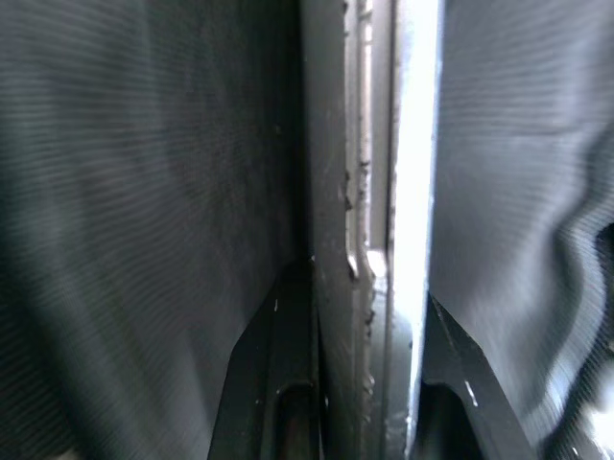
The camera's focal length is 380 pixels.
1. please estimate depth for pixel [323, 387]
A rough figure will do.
About 7 cm.
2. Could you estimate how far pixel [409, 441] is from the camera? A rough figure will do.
Approximately 6 cm.
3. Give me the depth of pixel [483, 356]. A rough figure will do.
Around 7 cm.
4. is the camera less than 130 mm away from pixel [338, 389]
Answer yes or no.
Yes.
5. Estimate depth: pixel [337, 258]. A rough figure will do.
6 cm or so.
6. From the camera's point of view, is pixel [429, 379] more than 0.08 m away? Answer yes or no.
No.
